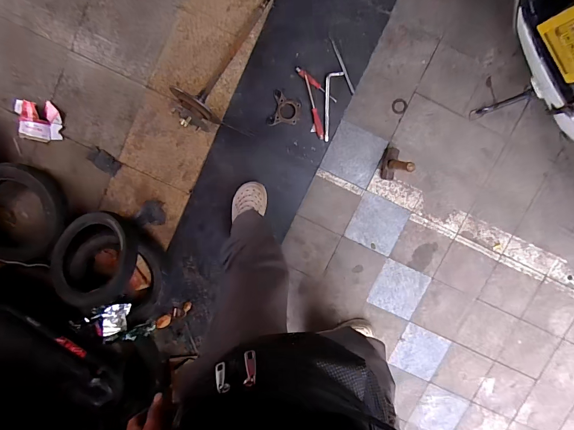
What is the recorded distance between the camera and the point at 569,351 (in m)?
1.358

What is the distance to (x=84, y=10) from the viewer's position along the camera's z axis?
48.99 inches

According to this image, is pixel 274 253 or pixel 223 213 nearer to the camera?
pixel 274 253

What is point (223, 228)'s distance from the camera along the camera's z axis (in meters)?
1.326

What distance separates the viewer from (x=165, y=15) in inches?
48.42

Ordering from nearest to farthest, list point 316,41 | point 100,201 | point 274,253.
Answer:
point 274,253
point 316,41
point 100,201

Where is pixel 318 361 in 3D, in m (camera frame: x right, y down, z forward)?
(0.042, 0.193, 0.446)

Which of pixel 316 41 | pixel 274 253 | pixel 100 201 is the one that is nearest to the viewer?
pixel 274 253

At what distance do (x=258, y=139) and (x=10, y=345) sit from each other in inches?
40.16

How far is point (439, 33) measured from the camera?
3.984 ft

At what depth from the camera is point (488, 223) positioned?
51.00 inches

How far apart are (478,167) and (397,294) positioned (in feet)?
1.909

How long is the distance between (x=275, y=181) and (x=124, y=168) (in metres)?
0.586

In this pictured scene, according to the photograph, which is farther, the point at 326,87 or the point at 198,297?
the point at 198,297

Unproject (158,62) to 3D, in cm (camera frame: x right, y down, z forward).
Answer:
(-46.7, -55.7, 125.3)

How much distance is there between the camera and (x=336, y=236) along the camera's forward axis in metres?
1.324

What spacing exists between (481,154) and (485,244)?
0.352 meters

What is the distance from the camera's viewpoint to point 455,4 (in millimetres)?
1204

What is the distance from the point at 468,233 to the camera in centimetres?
130.0

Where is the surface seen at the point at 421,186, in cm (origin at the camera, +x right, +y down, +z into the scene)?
(51.5, -10.8, 127.9)

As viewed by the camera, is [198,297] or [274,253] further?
[198,297]

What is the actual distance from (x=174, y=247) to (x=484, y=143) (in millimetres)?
1252

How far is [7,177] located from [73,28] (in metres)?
0.605
